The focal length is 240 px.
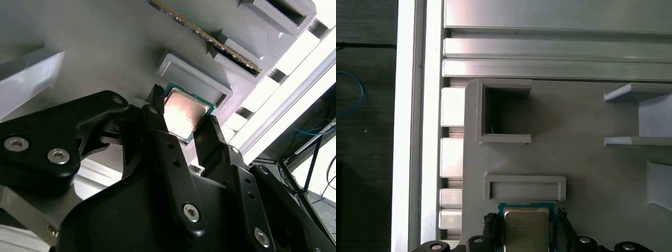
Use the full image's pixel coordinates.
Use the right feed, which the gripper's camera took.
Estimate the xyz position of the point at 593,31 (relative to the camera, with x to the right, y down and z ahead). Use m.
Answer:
(0.073, -0.077, 0.190)

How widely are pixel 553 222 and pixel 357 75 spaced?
1190 mm

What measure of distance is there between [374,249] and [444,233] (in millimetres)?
1083

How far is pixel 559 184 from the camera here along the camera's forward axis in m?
0.167

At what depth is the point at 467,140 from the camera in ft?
0.595

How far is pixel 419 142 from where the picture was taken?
19.0cm

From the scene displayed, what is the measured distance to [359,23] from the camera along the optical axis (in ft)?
3.580

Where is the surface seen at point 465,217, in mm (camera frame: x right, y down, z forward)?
(-28, 69, 177)

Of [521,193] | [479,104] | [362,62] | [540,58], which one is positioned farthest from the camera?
[362,62]

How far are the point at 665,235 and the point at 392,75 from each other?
113.0 cm

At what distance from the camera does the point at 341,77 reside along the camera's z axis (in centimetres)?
107.9

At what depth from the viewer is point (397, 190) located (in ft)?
0.613

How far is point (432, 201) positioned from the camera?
0.611 feet

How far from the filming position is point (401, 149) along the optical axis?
188 millimetres

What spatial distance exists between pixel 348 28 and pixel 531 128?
1.248 m

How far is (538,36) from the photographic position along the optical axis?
0.193 meters

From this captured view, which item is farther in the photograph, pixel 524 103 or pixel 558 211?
pixel 524 103

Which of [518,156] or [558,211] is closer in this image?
[558,211]

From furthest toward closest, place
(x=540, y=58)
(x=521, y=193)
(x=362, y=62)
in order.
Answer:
(x=362, y=62)
(x=540, y=58)
(x=521, y=193)

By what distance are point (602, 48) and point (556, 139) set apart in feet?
0.279

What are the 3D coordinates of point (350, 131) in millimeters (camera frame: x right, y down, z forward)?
(-678, 24, 1058)

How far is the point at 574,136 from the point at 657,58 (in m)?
0.097
